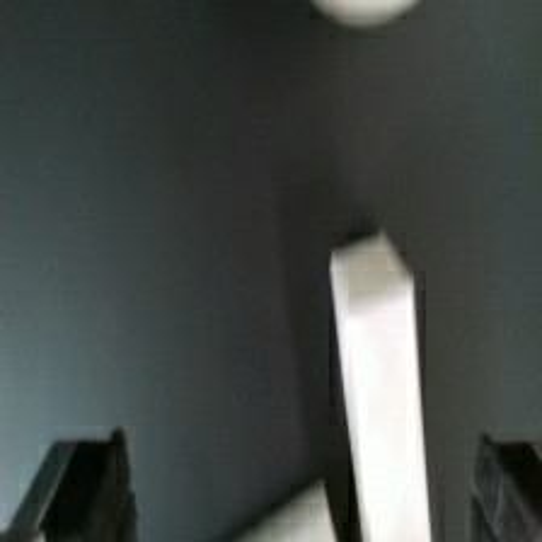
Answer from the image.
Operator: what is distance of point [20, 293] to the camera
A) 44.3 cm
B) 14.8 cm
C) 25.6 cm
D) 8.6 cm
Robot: B)
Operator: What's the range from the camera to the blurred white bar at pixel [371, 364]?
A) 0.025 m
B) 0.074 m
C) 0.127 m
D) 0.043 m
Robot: C)
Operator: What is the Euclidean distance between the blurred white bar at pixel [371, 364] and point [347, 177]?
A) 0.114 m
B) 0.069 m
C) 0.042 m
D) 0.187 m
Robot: C)
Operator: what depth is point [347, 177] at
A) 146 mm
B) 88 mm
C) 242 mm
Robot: A)
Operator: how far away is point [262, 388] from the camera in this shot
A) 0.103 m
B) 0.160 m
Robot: B)
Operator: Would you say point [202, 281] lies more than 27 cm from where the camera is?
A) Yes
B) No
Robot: B)
